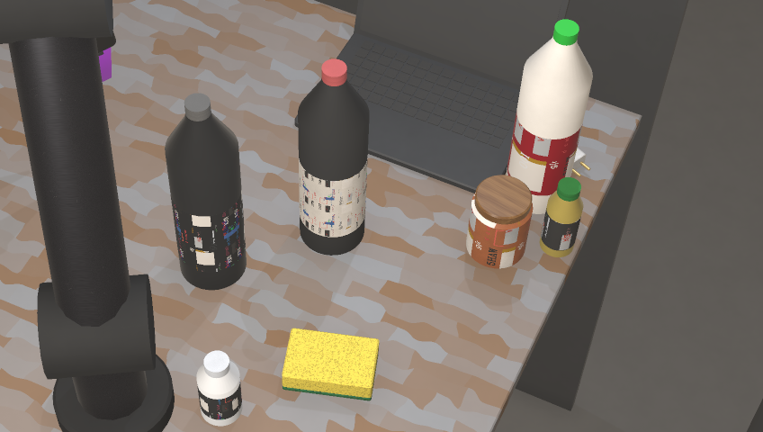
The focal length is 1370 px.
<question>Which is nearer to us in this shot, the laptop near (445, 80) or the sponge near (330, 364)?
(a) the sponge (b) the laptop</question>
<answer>a</answer>
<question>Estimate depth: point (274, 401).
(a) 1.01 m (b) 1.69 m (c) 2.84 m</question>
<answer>b</answer>
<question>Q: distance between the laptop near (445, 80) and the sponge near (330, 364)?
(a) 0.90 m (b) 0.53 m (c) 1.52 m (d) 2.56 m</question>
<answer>b</answer>
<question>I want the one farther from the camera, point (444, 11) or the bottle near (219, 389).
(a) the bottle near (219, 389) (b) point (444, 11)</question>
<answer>b</answer>
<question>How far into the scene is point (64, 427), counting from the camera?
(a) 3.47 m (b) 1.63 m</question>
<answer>b</answer>
